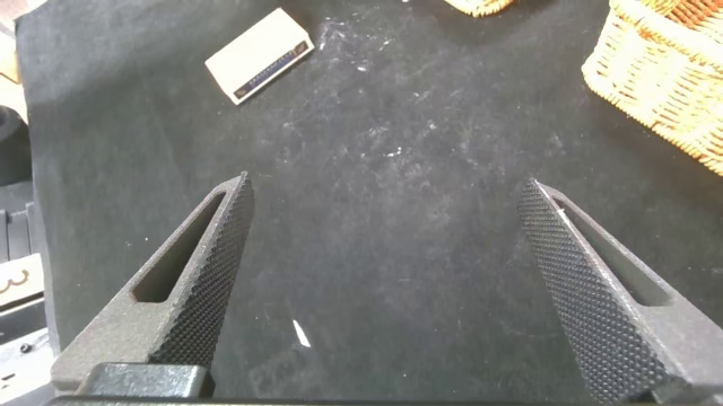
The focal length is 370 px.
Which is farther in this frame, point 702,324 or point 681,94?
point 681,94

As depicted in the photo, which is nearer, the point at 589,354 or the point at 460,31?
the point at 589,354

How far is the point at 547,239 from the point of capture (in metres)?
0.110

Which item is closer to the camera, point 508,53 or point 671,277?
point 671,277

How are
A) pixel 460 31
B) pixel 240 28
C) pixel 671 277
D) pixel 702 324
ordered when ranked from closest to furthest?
1. pixel 702 324
2. pixel 671 277
3. pixel 460 31
4. pixel 240 28

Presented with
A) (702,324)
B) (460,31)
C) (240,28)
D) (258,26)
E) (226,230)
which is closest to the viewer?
(702,324)

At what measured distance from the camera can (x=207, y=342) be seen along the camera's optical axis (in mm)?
97

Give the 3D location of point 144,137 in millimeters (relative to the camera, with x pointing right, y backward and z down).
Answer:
(-224, -380, -73)

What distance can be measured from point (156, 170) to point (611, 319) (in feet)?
1.236

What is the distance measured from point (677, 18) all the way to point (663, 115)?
9.1cm

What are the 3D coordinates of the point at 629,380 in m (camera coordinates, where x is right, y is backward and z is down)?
(0.056, -0.075, 0.036)

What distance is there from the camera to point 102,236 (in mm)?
338

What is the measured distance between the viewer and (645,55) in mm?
217

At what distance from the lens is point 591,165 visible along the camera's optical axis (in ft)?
0.802

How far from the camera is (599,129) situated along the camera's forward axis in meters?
0.254

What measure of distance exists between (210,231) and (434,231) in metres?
0.175

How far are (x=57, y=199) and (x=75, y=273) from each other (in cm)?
10.1

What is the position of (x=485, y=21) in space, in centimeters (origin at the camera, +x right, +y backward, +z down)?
(11.1, -32.2, -16.3)

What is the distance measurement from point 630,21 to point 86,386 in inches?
11.48

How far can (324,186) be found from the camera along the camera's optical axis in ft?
0.963

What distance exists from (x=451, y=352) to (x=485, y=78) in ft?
0.696

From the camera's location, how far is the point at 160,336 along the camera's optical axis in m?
0.078

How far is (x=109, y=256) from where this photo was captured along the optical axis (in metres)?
0.327
